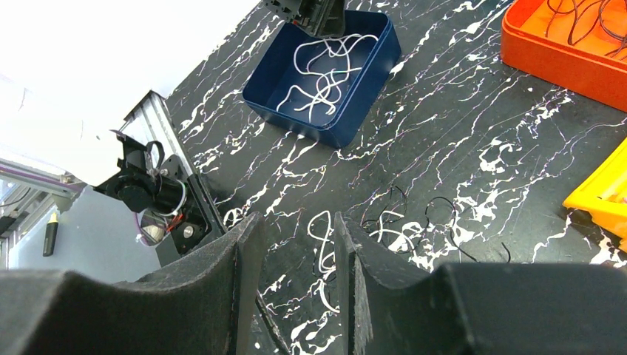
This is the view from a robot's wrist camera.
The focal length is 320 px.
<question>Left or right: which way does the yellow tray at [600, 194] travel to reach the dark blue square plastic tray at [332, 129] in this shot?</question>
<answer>left</answer>
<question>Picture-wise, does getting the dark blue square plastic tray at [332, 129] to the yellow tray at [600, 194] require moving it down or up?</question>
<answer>down</answer>
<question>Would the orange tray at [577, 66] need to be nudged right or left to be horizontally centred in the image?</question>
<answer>left</answer>
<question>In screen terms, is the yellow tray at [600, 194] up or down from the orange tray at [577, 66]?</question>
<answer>down</answer>
